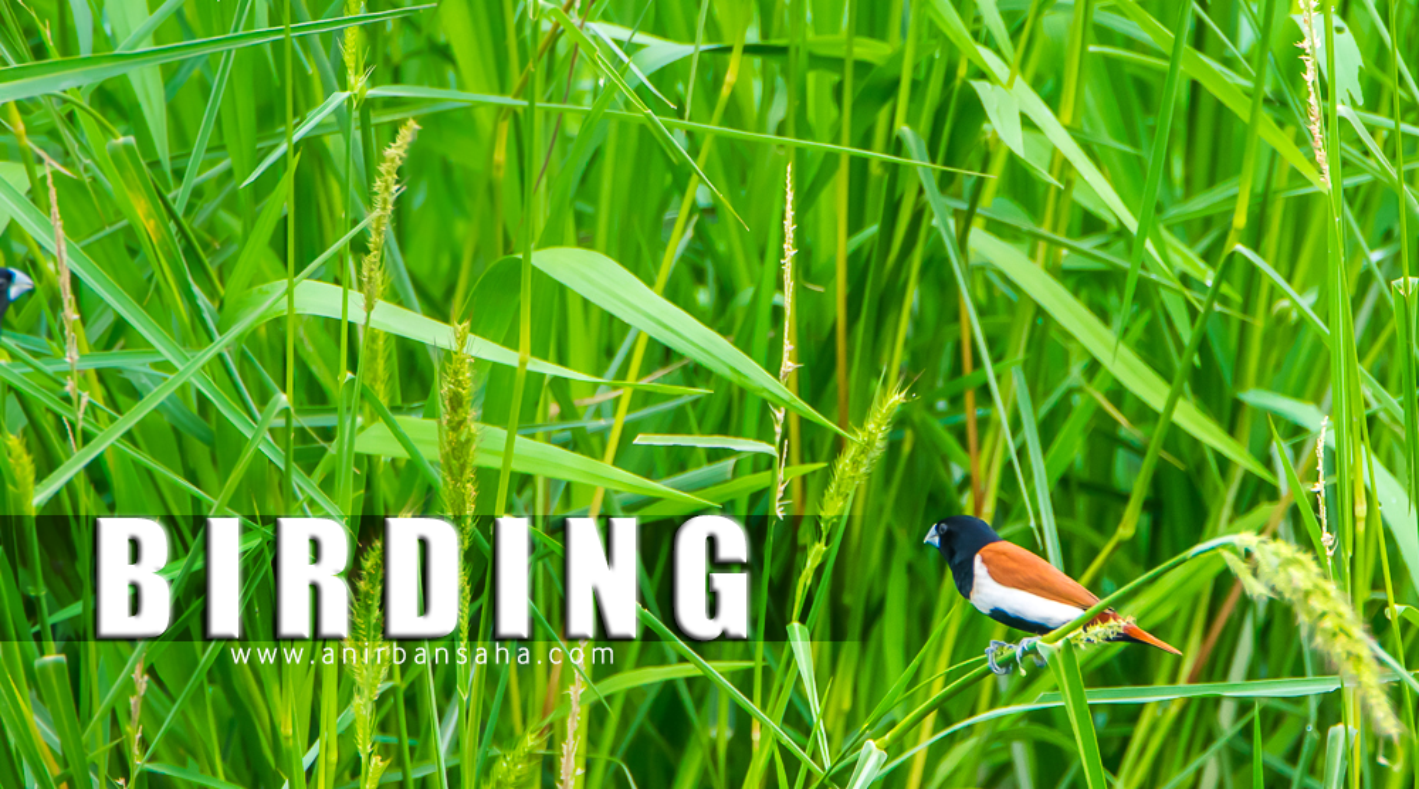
How long is the bird at x=1016, y=586 at its longest point (cm)? 12.4 cm
Estimate the green grass blade at x=663, y=321's real width, not how big it looks in the image. (Unit: cm) 1.6 cm
How far does the green grass blade at x=663, y=321 extend at its longest (cm)? 15.3 cm
